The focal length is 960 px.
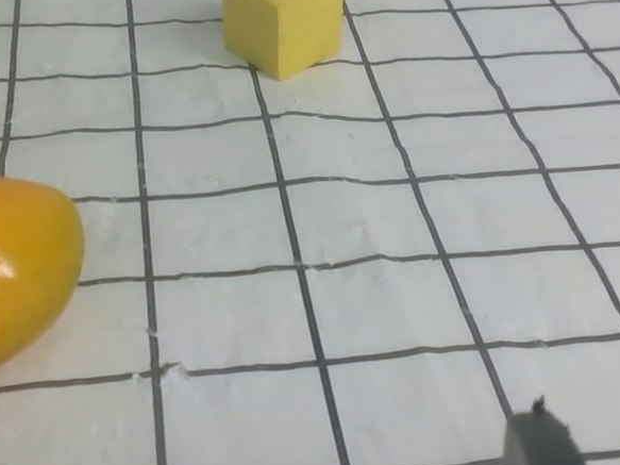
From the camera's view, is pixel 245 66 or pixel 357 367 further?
pixel 245 66

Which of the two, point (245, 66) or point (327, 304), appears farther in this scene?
point (245, 66)

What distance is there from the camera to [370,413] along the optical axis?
278mm

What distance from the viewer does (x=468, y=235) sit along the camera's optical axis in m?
0.34

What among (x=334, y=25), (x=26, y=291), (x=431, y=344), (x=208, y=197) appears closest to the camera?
(x=26, y=291)

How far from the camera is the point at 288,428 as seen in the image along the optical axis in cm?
27.3

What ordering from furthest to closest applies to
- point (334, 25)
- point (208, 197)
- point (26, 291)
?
point (334, 25)
point (208, 197)
point (26, 291)

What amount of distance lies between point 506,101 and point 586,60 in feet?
0.17

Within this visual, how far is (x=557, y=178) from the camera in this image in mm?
367

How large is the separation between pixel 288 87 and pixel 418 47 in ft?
0.22

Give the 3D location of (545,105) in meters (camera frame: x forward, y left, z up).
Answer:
(0.402, -0.096, 0.052)

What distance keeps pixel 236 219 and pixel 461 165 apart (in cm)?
9.1

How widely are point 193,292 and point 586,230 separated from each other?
0.460 ft

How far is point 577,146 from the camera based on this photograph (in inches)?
15.03

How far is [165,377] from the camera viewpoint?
285 mm

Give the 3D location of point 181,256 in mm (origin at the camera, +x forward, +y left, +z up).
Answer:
(324, 44, -8)

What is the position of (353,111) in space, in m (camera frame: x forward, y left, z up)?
(0.395, -0.018, 0.049)

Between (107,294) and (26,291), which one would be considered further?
(107,294)

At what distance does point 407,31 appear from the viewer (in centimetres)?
44.5

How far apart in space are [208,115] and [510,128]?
0.397ft

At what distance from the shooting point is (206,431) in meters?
0.27

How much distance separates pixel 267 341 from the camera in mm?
297

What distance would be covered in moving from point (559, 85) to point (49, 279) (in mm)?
245
